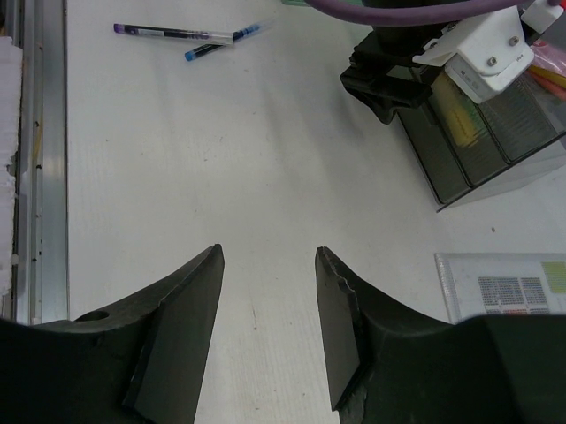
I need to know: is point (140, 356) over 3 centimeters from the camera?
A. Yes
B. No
A.
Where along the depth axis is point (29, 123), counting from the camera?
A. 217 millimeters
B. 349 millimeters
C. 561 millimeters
B.
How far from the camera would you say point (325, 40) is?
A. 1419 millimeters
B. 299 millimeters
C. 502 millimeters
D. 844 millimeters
C.
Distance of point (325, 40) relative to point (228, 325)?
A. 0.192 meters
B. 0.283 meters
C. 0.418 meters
C.
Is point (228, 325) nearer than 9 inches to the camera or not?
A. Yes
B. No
B.
